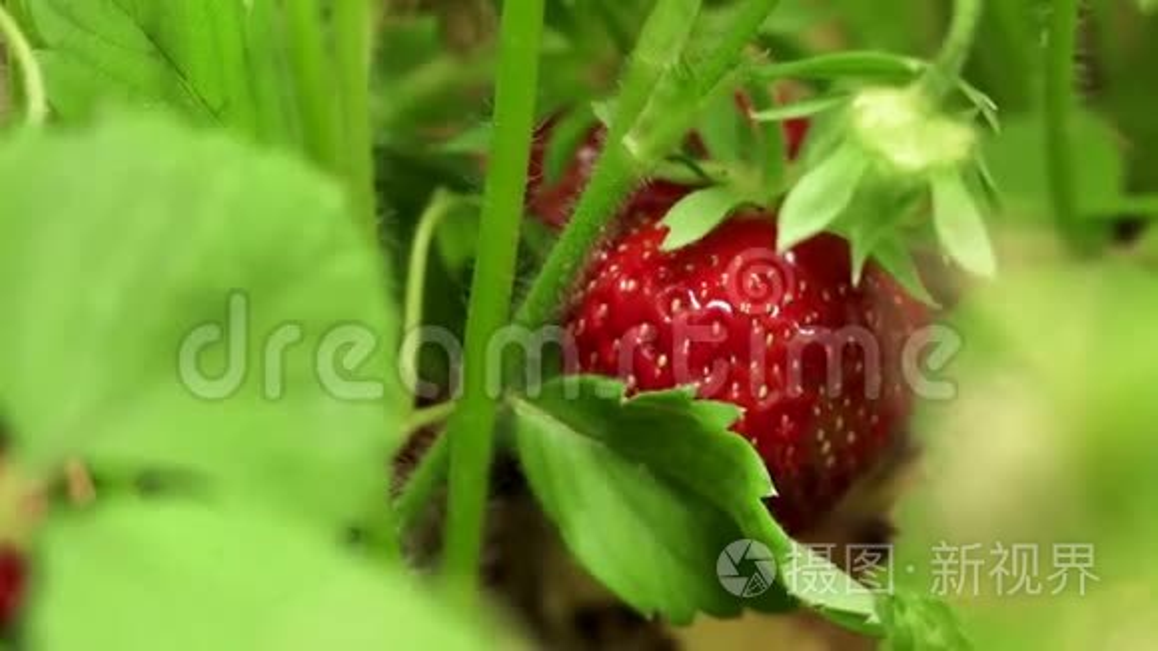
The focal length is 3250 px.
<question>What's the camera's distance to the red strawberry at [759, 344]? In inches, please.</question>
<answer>10.2 inches</answer>
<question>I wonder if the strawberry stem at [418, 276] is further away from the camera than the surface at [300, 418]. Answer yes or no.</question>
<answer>yes</answer>
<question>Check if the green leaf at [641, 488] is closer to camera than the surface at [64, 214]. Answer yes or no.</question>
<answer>no</answer>
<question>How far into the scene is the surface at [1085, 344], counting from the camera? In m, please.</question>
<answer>0.273 meters</answer>
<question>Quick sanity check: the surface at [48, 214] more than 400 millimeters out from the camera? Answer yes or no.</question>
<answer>no</answer>
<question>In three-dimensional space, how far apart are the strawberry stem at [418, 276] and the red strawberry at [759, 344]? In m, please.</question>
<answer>0.029 meters</answer>
